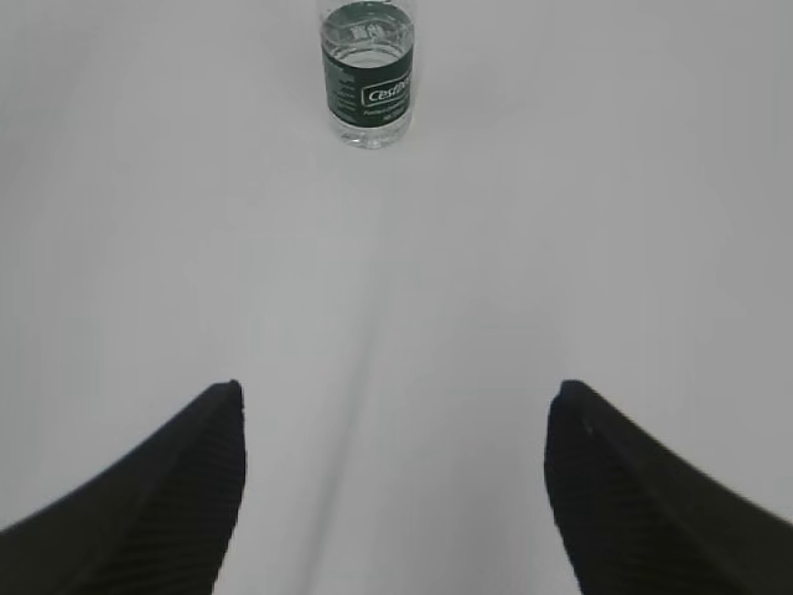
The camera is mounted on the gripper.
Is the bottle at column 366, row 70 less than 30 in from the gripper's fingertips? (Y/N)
Y
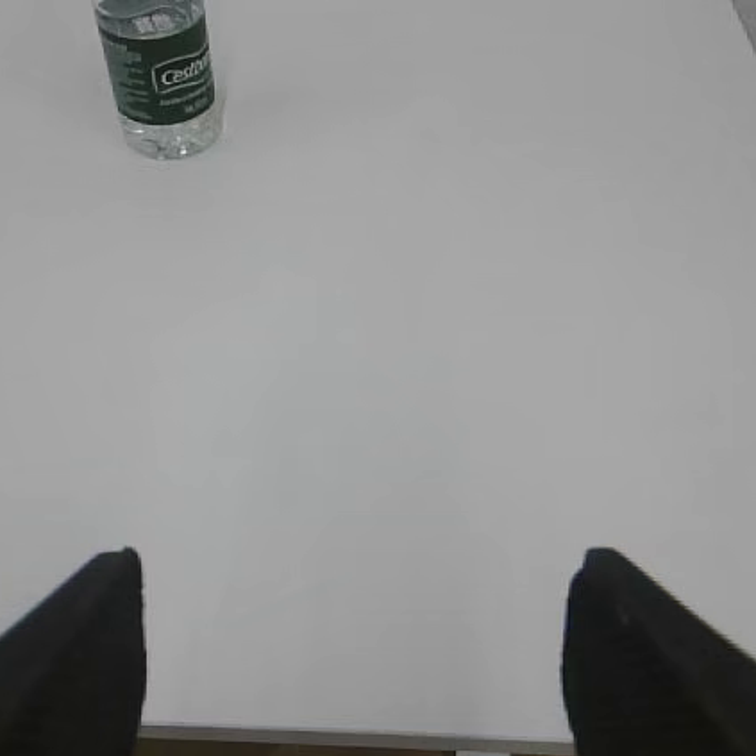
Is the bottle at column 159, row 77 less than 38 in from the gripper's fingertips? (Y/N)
Y
